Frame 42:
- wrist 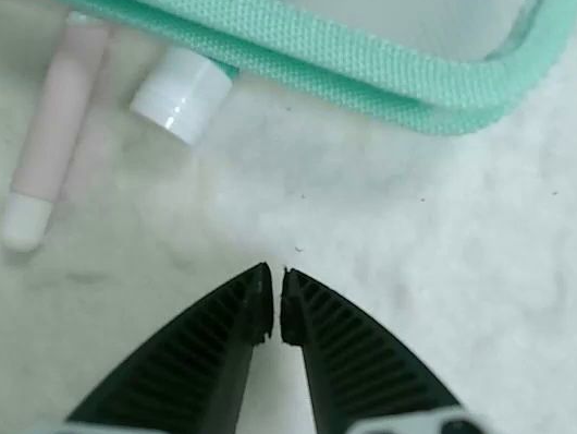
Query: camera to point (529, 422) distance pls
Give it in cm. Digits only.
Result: 14.1
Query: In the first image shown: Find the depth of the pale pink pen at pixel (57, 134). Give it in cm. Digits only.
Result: 15.2
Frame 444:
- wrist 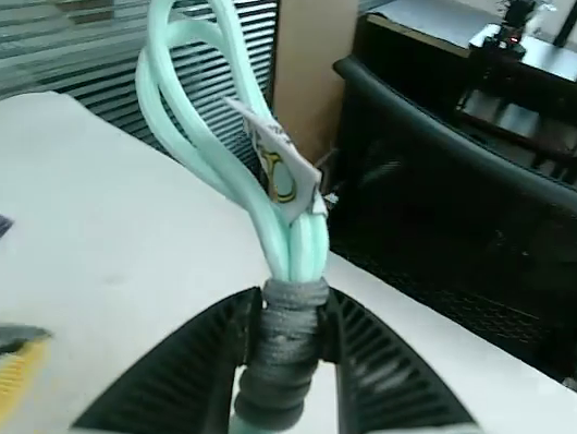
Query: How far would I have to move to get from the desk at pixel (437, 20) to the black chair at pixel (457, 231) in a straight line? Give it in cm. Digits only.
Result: 108.3
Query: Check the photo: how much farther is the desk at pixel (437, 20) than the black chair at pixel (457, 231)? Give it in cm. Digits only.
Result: 86.3
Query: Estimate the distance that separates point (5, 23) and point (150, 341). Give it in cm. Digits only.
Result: 49.9
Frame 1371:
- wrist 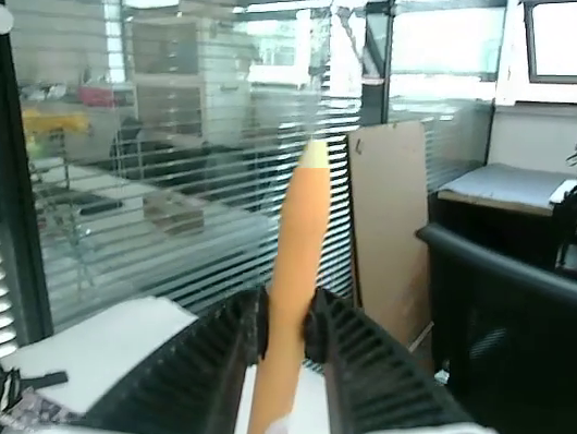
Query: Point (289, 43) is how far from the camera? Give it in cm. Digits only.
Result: 94.5
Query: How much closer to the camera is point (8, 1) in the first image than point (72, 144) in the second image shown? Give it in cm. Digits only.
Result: 52.3
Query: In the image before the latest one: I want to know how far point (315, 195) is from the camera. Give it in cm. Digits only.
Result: 12.6
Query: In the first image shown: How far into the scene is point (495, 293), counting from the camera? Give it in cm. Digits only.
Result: 14.7
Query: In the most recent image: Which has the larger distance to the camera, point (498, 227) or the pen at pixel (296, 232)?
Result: point (498, 227)
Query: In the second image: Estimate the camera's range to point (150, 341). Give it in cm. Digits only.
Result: 47.4
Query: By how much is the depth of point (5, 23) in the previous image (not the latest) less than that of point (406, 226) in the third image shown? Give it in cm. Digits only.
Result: 62.0
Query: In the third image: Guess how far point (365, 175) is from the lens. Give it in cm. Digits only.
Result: 111.0
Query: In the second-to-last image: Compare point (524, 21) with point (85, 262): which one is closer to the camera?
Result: point (85, 262)
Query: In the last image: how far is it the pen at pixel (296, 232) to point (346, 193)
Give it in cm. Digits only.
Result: 102.0
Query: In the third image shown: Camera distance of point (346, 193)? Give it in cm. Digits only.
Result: 113.5
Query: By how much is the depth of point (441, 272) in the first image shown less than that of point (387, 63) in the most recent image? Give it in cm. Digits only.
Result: 104.5
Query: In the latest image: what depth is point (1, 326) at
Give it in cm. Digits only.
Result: 64.7
